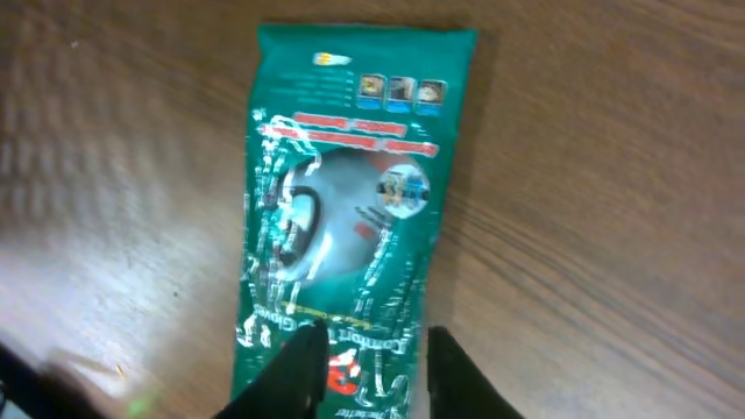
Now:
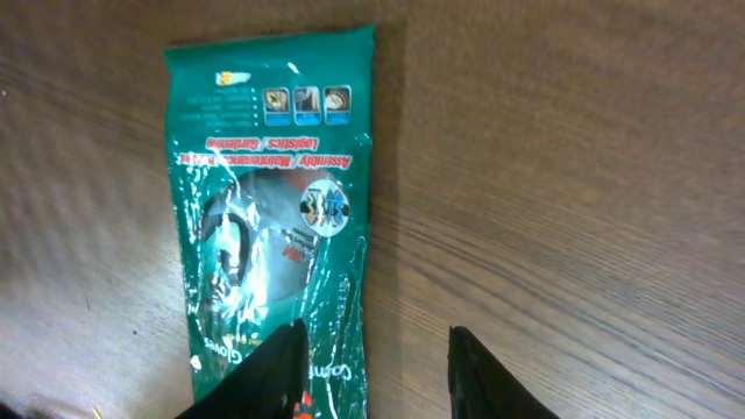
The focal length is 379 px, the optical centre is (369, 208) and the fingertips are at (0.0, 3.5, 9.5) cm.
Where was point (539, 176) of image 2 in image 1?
[603, 183]
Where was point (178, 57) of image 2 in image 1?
[276, 34]
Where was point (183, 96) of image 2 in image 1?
[276, 70]
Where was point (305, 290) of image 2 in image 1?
[371, 265]
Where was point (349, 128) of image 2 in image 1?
[439, 120]
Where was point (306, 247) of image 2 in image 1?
[378, 225]
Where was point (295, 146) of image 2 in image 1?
[382, 130]
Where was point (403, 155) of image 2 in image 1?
[479, 151]
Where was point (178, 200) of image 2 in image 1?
[251, 168]
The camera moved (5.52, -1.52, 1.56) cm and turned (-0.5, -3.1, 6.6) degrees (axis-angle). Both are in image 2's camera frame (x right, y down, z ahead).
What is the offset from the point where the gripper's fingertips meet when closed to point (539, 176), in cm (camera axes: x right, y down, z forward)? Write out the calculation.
In image 1: (603, 183)
Lens distortion: small
Corrected for the turn = (603, 183) rotated by (0.5, 3.1, -6.6) degrees = (628, 150)
Disparity in x = 628 − 539 = 89 px
Pixels from centre = 628 − 369 = 259 px
Depth = (focal length × move right − pixels from centre × move ahead) ÷ disparity = (379 × 5.52 − 259 × 1.56) ÷ 89 = (2092.08 − 404.04) ÷ 89 = 1688.04 ÷ 89 = 19.0 cm
Right of the camera = (x − centre x) × depth ÷ focal length = (539 − 369) × 19.0 ÷ 379 = 8.5 cm
Down from the camera = (y − centre y) × depth ÷ focal length = (176 − 208) × 19.0 ÷ 379 = -1.6 cm
From the fingertips = (right, down, depth) − fingertips = (8.5, -1.6, 19.0) − (0.0, 3.5, 9.5) = (8.5, -5.1, 9.5) cm
Would the fingertips close on that exact spot? no
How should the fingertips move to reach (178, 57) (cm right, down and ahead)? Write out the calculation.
In image 1: (276, 34)
Lens distortion: small
Corrected for the turn = (276, 34) rotated by (0.5, 3.1, -6.6) degrees = (278, 43)
Disparity in x = 278 − 178 = 100 px
Pixels from centre = 278 − 369 = -91 px
Depth = (focal length × move right − pixels from centre × move ahead) ÷ disparity = (379 × 5.52 − (-91) × 1.56) ÷ 100 = (2092.08 − (-141.96)) ÷ 100 = 2234.04 ÷ 100 = 22.3 cm
Right of the camera = (x − centre x) × depth ÷ focal length = (178 − 369) × 22.3 ÷ 379 = -11.2 cm
Down from the camera = (y − centre y) × depth ÷ focal length = (57 − 208) × 22.3 ÷ 379 = -8.9 cm
From the fingertips = (right, down, depth) − fingertips = (-11.2, -8.9, 22.3) − (0.0, 3.5, 9.5) = (-11.2, -12.4, 12.8) cm
Would the fingertips close on that exact spot? no
